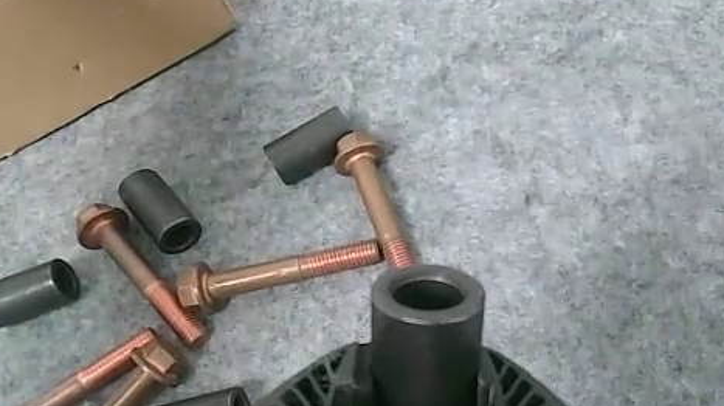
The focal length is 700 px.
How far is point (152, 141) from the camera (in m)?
0.31
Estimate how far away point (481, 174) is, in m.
0.28
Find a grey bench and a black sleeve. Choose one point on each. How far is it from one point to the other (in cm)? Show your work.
Grey bench: at (695, 113), depth ≈ 27.2 cm
Black sleeve: at (428, 329), depth ≈ 11.6 cm
Offset in the image plane ≈ 11.7 cm
Depth offset = 27.2 - 11.6 = 15.6 cm
Total distance = sqrt(offset in the image plane^2 + depth offset^2) = sqrt(11.7^2 + 15.6^2) = 19.5 cm
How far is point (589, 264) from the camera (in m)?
0.25
